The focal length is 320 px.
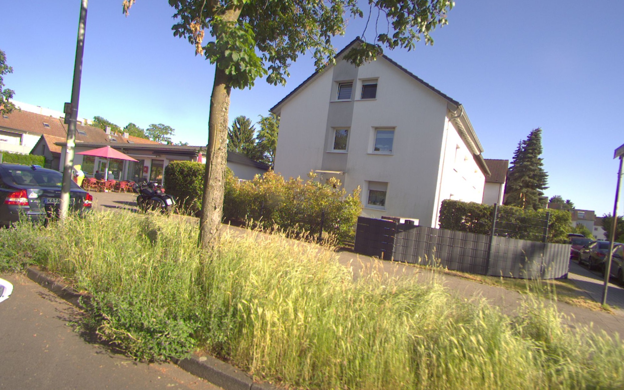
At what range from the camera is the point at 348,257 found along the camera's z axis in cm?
846

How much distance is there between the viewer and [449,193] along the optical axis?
1785 cm

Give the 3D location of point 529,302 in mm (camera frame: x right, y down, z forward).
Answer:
(4312, 1886, 6390)

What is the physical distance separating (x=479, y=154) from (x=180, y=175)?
20.9 metres

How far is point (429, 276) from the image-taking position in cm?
750

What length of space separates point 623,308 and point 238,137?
69891 millimetres

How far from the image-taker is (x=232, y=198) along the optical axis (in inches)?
491

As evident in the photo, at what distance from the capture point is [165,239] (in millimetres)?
5171

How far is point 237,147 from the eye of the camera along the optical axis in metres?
70.4

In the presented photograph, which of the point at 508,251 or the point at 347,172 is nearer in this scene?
the point at 508,251

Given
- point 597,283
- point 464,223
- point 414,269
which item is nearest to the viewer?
point 414,269

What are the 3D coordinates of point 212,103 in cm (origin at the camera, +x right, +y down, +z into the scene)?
(-140, -135, 446)

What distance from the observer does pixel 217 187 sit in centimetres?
452

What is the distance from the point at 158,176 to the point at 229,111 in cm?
2663

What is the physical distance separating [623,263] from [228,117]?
48.8 ft

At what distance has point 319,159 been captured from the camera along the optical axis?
1858 centimetres

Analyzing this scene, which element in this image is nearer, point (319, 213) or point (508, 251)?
point (508, 251)

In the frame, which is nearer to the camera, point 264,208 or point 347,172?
point 264,208

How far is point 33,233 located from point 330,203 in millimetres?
7534

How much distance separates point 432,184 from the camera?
15.2 metres

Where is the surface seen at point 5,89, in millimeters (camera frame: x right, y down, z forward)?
(-17270, -6181, 17993)

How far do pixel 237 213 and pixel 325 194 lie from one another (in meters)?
3.76

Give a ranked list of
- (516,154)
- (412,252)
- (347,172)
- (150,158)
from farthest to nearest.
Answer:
(516,154) > (150,158) > (347,172) > (412,252)
